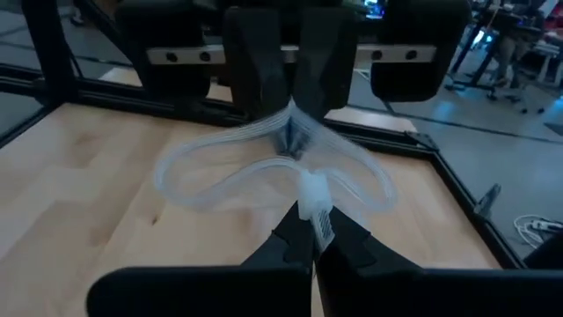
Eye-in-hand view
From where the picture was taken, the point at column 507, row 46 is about 145 inches away.
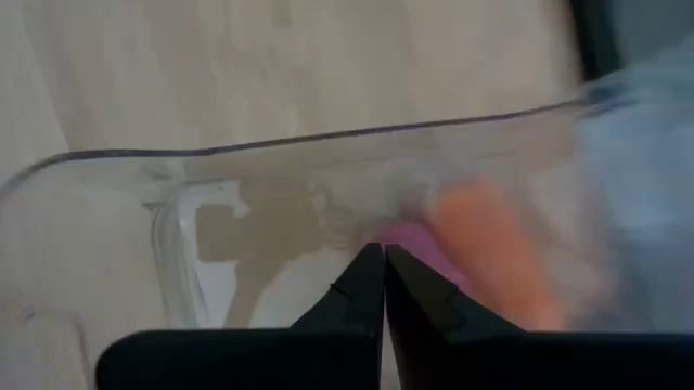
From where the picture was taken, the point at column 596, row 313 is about 11 inches away.
